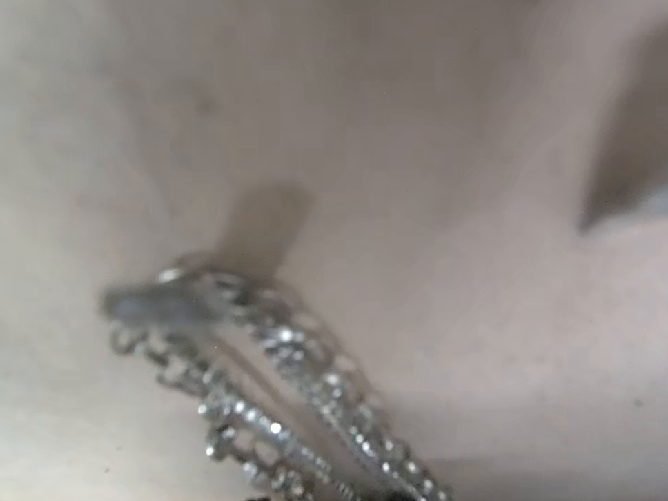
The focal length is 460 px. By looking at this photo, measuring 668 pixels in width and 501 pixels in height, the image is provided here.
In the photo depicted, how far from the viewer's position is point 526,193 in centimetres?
4.7

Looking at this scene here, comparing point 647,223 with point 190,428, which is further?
point 190,428

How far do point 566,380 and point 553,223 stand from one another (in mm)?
28

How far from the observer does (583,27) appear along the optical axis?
0.039 m

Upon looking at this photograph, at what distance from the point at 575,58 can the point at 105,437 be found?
0.094 meters

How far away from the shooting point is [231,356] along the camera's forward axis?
0.221 ft

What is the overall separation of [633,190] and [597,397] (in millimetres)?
34

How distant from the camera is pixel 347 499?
8.9 centimetres

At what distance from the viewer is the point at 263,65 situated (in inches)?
1.58

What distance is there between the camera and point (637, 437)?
74 mm

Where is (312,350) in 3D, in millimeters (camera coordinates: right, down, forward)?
(-3, 13, 65)

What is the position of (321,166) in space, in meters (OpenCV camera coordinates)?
(-0.001, -0.008, 0.046)

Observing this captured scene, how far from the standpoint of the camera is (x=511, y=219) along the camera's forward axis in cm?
4.9

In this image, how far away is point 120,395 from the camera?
0.254 ft

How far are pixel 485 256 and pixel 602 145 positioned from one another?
0.049 feet

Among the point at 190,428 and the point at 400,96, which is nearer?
the point at 400,96

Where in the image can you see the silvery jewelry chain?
(286, 377)
